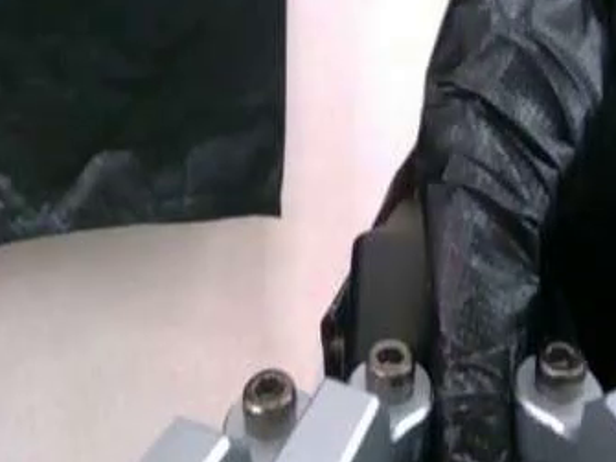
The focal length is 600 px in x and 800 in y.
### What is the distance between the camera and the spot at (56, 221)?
Roughly 39.1 centimetres from the viewpoint.

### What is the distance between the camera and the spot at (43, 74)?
Roughly 36.5 centimetres from the viewpoint.

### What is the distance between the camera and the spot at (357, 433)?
Roughly 8.1 centimetres from the viewpoint.

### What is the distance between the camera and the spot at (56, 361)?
Roughly 42.4 centimetres from the viewpoint.

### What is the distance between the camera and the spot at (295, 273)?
Roughly 50.3 centimetres from the viewpoint.

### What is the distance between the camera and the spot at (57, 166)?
Roughly 38.4 centimetres from the viewpoint.

